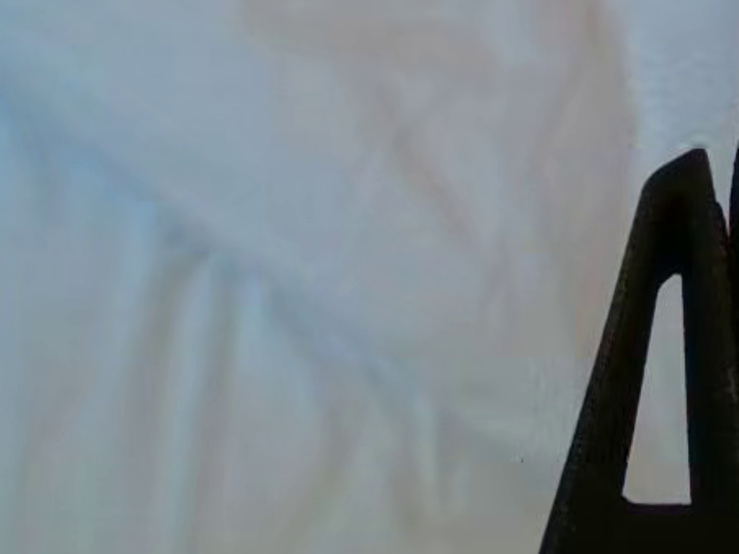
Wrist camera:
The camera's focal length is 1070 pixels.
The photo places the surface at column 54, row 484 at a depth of 42.0 cm.
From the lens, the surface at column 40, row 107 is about 41.9 cm away.
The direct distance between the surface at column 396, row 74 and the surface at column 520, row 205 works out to 6.2 cm.
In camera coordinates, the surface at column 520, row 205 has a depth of 35.3 cm.
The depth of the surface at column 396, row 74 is 36.8 cm.
